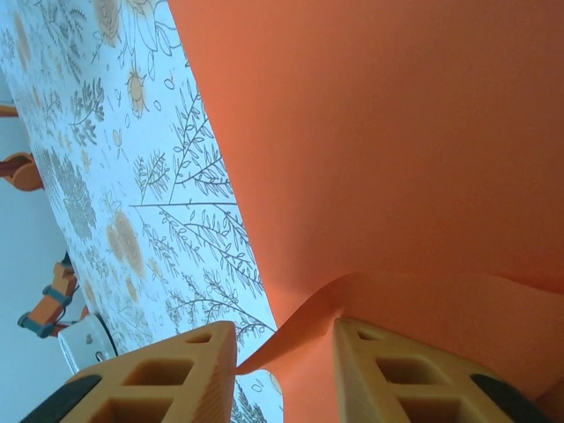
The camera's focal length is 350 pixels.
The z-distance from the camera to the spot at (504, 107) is 51 millimeters.
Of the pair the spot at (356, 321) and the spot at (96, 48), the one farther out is the spot at (96, 48).
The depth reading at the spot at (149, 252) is 206 millimeters.
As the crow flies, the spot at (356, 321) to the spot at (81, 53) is 203 millimeters.
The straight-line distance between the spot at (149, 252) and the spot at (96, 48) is 112 millimeters.
